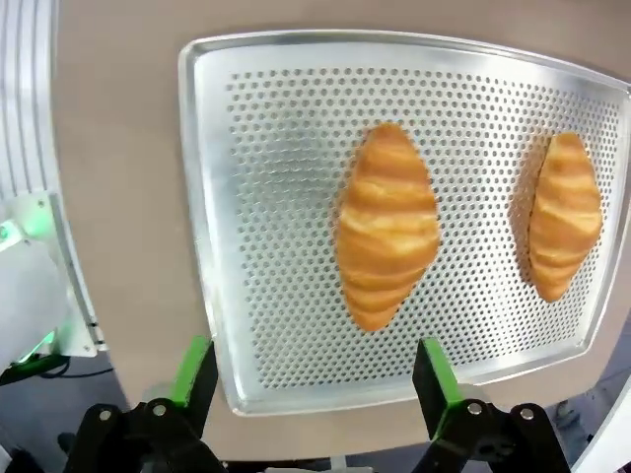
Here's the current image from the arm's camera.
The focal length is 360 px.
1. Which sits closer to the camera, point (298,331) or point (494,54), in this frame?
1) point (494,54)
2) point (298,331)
1)
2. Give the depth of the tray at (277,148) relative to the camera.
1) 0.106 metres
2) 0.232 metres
2)
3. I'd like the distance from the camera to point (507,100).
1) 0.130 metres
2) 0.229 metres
2)
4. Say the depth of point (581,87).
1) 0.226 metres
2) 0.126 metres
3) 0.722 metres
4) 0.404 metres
1)
